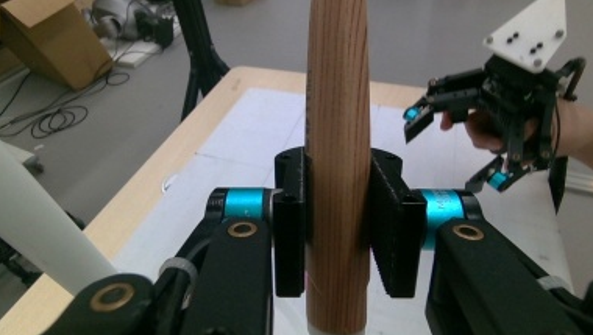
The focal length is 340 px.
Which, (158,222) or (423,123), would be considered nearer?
(423,123)

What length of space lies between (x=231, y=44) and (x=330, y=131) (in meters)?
2.383

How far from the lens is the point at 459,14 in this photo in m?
2.407

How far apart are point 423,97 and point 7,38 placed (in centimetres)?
224.2

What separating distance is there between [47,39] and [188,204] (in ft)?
5.789

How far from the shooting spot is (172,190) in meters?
0.486

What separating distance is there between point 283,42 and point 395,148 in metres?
1.919

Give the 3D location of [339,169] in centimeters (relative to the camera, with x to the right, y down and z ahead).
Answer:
(1.0, 0.0, 8.1)

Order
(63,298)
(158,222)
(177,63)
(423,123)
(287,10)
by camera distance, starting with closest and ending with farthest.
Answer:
1. (423,123)
2. (63,298)
3. (158,222)
4. (177,63)
5. (287,10)

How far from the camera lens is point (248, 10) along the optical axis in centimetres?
267.7

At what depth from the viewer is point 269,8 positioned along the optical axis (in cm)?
267.3

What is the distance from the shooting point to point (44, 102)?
72.97 inches

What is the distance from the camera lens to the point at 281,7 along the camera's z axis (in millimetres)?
2695

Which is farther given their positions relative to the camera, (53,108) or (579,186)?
(53,108)

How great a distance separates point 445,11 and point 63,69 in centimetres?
252.3

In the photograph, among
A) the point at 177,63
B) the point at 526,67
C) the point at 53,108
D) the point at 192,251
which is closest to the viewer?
the point at 192,251

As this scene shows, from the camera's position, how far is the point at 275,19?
8.270 ft

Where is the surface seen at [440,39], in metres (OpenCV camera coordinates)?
(0.939, -0.832, 2.156)

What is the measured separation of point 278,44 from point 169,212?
6.502 feet

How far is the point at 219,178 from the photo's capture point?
49.8cm

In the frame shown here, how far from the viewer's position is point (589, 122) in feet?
1.105

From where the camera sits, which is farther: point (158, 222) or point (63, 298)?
point (158, 222)

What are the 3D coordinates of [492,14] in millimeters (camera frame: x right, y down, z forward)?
(1424, -1111, 2391)
